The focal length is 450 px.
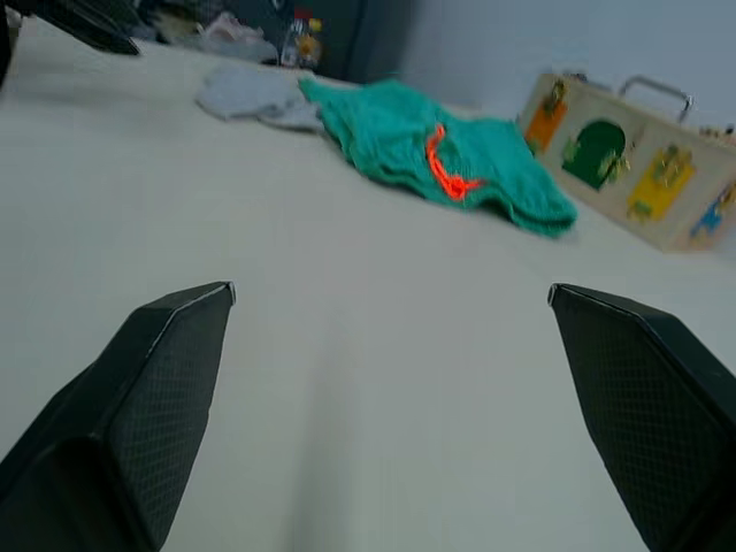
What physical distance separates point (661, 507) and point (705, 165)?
0.564 m

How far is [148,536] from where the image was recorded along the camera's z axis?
6.2 centimetres

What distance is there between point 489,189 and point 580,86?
286mm

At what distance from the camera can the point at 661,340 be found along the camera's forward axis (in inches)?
2.63

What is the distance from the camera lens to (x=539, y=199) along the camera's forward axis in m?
0.480

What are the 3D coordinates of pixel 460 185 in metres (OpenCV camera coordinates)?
(0.089, -0.084, 0.446)

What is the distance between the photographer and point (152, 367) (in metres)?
0.063

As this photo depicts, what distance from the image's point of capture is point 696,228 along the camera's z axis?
0.536 m

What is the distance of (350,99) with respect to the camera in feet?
1.683

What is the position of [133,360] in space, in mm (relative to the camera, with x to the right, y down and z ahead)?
(-33, 12, 62)

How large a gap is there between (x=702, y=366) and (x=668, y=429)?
10 millimetres

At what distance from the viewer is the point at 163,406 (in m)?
0.066

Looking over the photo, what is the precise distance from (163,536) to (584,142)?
66.4cm

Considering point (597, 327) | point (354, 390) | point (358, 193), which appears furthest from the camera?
point (358, 193)

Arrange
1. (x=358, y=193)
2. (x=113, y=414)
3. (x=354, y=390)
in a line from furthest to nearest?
1. (x=358, y=193)
2. (x=354, y=390)
3. (x=113, y=414)

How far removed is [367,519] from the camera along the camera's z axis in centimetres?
16.0

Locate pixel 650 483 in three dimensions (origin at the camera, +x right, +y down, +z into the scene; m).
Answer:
(0.042, 0.032, 0.067)

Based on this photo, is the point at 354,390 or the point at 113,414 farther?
the point at 354,390

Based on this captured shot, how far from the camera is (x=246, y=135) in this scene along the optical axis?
18.01 inches

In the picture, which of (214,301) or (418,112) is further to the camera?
(418,112)

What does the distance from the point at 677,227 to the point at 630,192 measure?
7.0 centimetres

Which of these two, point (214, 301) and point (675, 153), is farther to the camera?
point (675, 153)

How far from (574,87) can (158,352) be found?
0.684 meters
